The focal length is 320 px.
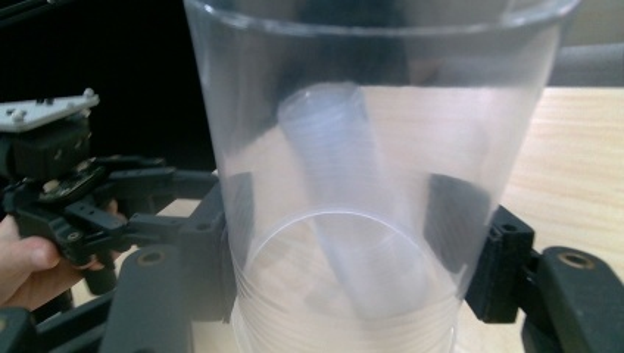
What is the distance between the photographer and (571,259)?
0.066 metres

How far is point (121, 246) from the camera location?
198 mm

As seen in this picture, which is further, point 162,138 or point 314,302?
point 162,138

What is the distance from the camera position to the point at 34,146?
0.203m

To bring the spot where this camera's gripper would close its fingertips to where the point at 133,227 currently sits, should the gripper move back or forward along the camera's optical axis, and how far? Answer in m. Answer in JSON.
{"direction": "forward", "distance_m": 0.083}

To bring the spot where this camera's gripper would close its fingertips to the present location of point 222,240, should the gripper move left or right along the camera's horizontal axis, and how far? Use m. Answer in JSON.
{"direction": "left", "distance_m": 0.029}

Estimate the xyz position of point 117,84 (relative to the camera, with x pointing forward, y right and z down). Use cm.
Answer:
(94.6, -57.9, -27.3)

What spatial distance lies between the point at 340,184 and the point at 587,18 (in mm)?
1673

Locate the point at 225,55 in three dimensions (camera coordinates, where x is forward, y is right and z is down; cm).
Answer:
(4.9, -1.3, -1.9)

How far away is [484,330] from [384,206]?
0.226 metres

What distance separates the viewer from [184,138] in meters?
1.044

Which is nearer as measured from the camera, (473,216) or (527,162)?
(473,216)

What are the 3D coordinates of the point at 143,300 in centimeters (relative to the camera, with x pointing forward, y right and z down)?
(5.3, -2.8, 2.1)

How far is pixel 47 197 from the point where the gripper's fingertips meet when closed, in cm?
20.6

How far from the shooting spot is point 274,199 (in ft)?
0.192

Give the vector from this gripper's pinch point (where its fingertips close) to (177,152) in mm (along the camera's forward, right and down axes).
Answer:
(924, -444, -84)

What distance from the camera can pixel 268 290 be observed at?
70mm

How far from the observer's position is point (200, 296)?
7.4cm

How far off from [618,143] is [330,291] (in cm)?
38.6

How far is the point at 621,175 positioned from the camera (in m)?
0.281

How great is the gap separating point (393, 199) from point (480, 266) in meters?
0.039

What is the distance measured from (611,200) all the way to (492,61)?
0.318 m

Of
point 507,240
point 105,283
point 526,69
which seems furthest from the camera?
point 105,283

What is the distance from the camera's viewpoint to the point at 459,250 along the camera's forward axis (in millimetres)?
67

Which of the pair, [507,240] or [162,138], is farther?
[162,138]

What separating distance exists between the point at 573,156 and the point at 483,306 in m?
0.327

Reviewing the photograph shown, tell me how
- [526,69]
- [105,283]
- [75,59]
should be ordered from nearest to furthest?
[526,69]
[105,283]
[75,59]
